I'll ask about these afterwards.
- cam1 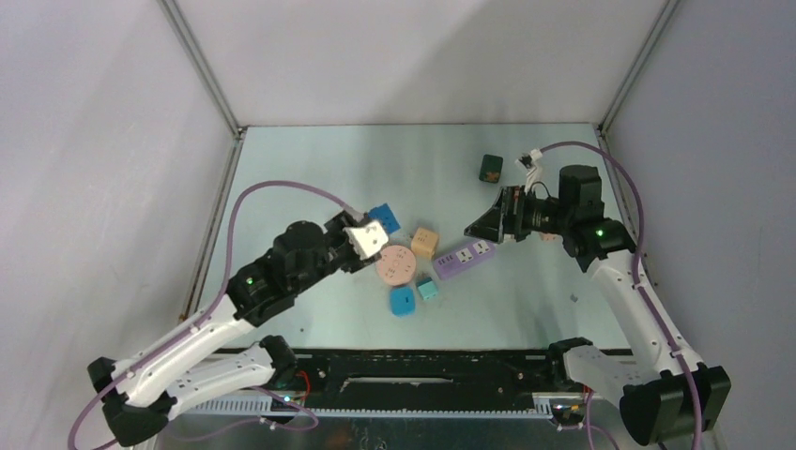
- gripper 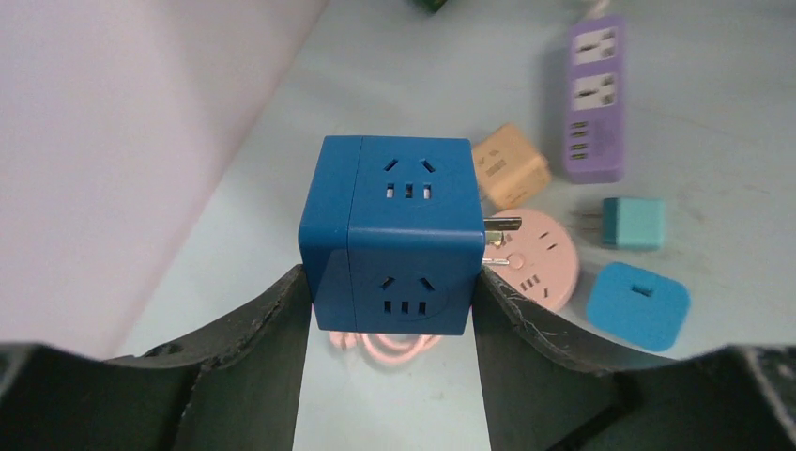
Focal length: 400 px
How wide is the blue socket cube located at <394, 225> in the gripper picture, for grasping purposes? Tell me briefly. roughly 0.058 m
